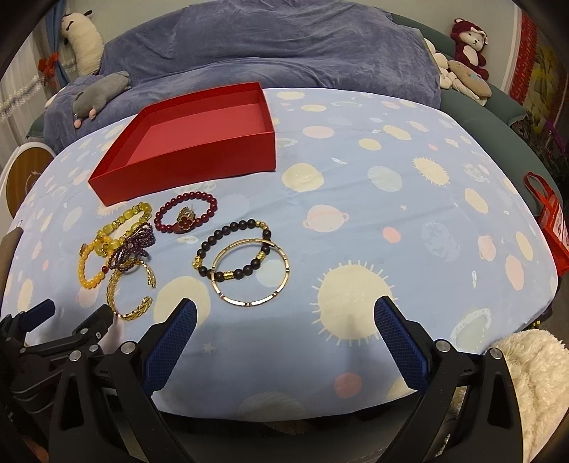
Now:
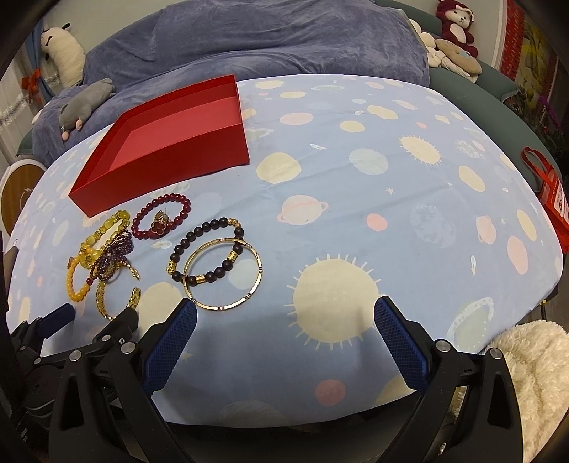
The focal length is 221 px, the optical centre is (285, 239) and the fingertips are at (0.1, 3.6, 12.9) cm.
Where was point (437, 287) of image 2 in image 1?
[442, 295]
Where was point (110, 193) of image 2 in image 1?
[130, 184]
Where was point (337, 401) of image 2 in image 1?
[354, 394]
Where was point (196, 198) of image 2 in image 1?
[223, 199]
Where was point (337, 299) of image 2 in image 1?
[356, 301]
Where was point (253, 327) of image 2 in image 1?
[279, 323]
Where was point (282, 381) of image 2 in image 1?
[305, 374]
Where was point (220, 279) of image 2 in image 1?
[247, 277]
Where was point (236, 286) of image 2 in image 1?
[264, 284]
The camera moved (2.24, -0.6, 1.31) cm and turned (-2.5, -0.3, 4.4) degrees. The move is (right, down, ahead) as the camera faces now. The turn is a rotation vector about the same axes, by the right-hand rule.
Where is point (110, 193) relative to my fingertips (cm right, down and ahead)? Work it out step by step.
In image 1: (130, 184)
Lens distortion: too large to triangulate
Depth by eye ~ 19.6 cm
Right of the camera ~ -20.8 cm
Down from the camera ~ -5.5 cm
Offset = (right, down, depth) - fingertips = (-20.8, -5.5, 19.6) - (0.1, 3.6, 12.9) = (-20.9, -9.1, 6.7) cm
Between the fingers? no
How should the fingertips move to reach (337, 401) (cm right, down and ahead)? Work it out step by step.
In image 1: (354, 394)
Lens distortion: too large to triangulate
Depth by eye ~ 10.9 cm
Right of the camera ~ 3.3 cm
Down from the camera ~ 10.2 cm
Offset = (right, down, depth) - fingertips = (3.3, 10.2, 10.9) - (0.1, 3.6, 12.9) = (3.2, 6.6, -2.0) cm
Between the fingers? no
